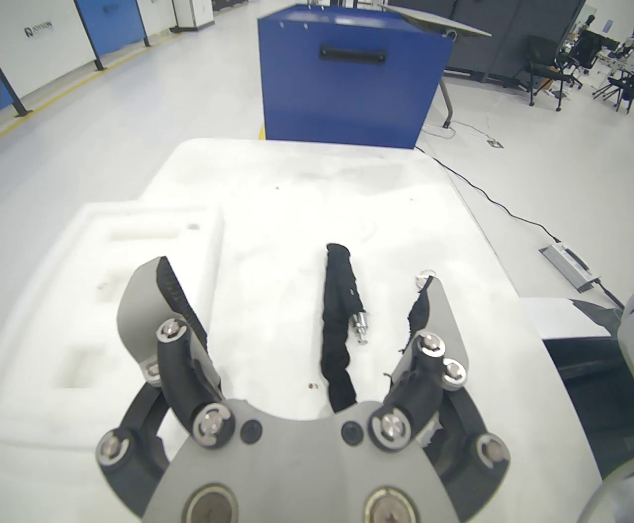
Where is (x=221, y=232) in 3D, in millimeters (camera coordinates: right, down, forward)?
(-123, -50, 355)

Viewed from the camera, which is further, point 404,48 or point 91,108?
point 91,108

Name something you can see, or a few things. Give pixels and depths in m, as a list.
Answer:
- blue cabinet (346, 84): 0.520 m

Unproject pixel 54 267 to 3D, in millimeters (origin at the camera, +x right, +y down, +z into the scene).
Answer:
(-302, 1, 268)

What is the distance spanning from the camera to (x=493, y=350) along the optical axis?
0.871 feet

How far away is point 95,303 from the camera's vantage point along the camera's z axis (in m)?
0.248

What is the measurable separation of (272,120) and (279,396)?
62.4cm

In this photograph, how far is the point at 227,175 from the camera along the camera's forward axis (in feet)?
1.520

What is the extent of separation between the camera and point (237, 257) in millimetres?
336

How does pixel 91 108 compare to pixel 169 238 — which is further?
pixel 91 108

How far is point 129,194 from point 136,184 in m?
0.096

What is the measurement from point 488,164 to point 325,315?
2.257 metres

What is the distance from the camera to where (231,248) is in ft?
1.137

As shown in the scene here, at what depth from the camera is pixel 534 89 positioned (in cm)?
324.6

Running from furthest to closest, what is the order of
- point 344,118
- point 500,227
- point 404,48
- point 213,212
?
point 500,227, point 344,118, point 404,48, point 213,212

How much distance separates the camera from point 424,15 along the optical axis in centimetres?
174.5

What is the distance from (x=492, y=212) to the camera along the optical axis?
144.1 cm

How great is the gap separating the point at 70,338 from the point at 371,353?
0.311m
